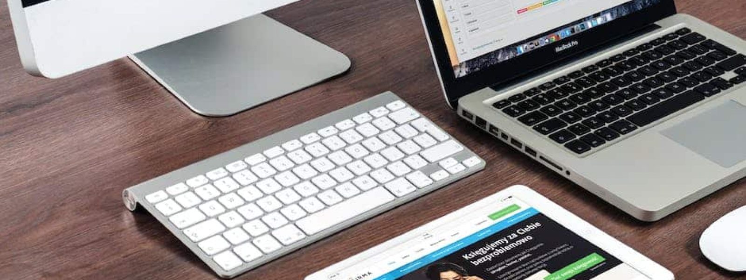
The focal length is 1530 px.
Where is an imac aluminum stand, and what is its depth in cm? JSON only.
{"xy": [240, 65], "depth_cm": 155.2}
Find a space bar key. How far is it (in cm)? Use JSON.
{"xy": [345, 211], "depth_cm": 133.9}
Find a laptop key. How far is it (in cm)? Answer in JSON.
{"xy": [666, 108], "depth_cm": 145.1}
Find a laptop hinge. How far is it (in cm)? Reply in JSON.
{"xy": [576, 58], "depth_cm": 153.6}
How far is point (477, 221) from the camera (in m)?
1.33
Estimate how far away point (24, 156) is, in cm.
144.1
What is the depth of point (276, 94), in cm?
152.0
